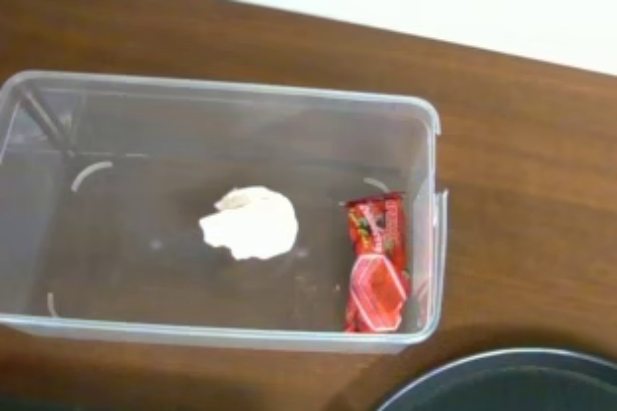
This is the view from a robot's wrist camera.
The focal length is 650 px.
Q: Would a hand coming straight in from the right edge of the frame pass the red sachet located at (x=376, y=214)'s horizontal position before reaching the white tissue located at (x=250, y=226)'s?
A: yes
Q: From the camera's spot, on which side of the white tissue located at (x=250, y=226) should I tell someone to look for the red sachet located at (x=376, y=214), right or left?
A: right
